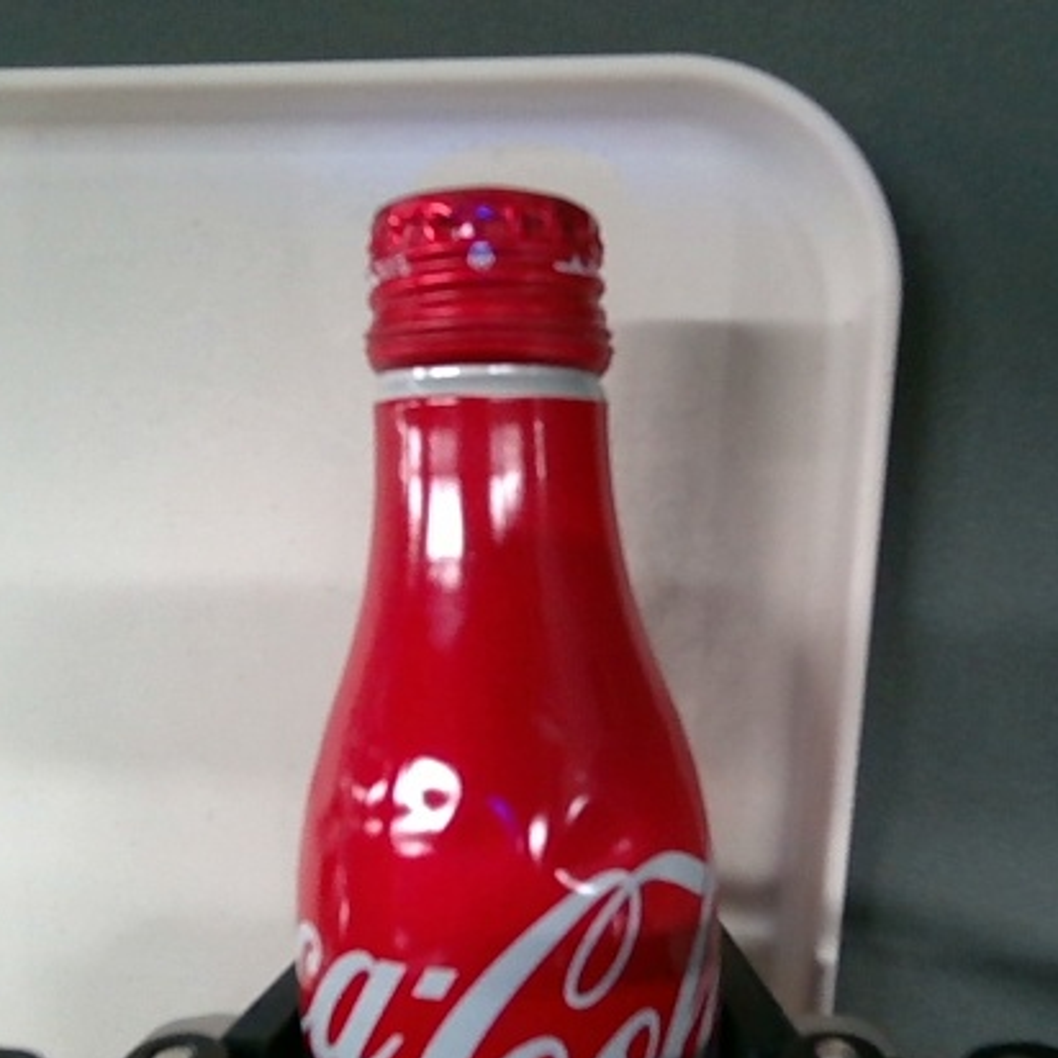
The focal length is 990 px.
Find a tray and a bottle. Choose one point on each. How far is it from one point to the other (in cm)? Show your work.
Tray: at (62, 383), depth ≈ 18.7 cm
Bottle: at (507, 943), depth ≈ 9.8 cm
Difference in the image plane ≈ 11.9 cm
Depth difference = 18.7 - 9.8 = 8.9 cm
Straight-line distance = √(difference in the image plane² + depth difference²) = √(11.9² + 8.9²) = 14.9 cm
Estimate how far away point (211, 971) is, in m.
0.19
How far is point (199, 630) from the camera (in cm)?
18.4
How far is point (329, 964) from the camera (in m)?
0.10
